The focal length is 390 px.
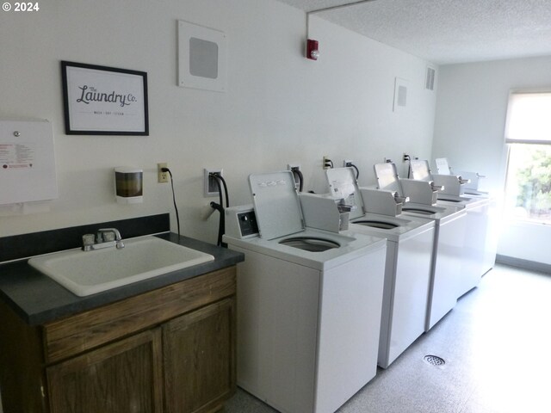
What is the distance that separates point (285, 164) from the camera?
119 inches

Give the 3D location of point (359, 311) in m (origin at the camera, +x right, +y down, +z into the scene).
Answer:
(0.47, 0.59, 2.19)

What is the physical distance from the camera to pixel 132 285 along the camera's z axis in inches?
59.1

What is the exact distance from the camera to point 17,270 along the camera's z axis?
1.63 meters

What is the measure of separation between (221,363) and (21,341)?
0.91 meters

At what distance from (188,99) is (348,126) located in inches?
70.1

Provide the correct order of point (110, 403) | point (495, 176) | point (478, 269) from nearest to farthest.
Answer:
point (110, 403), point (478, 269), point (495, 176)

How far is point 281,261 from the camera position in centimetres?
203

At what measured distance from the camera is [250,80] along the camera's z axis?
264 centimetres

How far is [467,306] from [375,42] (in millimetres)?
2660

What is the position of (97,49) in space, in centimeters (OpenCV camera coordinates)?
(-85, -75, 188)

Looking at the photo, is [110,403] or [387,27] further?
[387,27]

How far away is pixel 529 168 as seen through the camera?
4637 millimetres

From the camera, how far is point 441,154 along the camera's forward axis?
5223mm

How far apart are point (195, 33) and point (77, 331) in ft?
5.58

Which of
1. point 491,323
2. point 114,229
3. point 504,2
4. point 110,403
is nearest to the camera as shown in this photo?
point 110,403

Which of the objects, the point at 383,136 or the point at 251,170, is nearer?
the point at 251,170

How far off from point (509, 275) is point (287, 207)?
338 cm

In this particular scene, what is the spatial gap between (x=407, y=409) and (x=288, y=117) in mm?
2091

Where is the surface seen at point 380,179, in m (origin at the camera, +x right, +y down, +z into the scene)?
(0.96, -0.25, 3.55)

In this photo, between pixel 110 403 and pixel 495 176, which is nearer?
pixel 110 403

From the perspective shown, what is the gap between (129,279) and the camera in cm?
152

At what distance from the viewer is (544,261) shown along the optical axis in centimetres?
460
